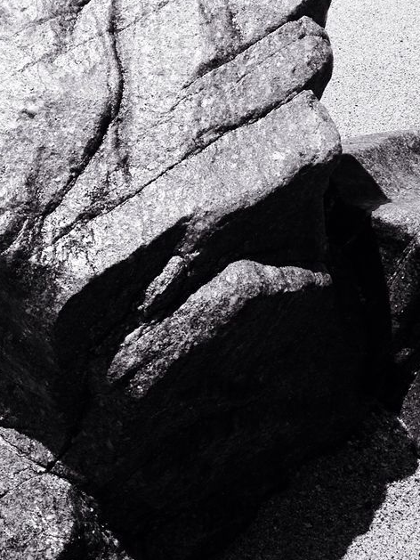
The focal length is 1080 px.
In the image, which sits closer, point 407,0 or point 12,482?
point 12,482

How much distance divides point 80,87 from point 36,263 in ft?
1.99

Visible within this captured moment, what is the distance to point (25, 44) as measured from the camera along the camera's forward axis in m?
3.21

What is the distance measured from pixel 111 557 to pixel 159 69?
144 cm

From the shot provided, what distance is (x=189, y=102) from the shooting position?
3149 mm

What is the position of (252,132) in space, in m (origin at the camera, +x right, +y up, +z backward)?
(0.12, 0.43, -3.14)

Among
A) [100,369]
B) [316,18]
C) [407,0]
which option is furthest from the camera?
[407,0]

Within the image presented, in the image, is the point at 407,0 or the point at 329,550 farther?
the point at 407,0

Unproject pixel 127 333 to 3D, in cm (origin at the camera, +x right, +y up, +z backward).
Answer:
(-22, -14, -293)

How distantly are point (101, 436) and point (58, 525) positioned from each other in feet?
0.90

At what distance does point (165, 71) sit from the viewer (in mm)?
3210

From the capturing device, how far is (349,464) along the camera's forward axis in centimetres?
360

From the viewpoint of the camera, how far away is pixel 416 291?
3.47 meters

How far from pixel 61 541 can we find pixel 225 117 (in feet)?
4.24

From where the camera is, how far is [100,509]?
10.5ft

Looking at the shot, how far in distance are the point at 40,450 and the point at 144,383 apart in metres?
0.47

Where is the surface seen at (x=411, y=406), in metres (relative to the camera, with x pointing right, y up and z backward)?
(0.66, -0.41, -3.63)

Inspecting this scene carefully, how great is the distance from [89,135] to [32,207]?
296mm

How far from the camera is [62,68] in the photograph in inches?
124

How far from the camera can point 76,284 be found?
2797mm

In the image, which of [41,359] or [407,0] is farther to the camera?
[407,0]

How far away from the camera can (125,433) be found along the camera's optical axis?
9.97 feet

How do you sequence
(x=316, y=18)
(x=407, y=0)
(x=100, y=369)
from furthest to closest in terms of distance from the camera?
(x=407, y=0) > (x=316, y=18) > (x=100, y=369)
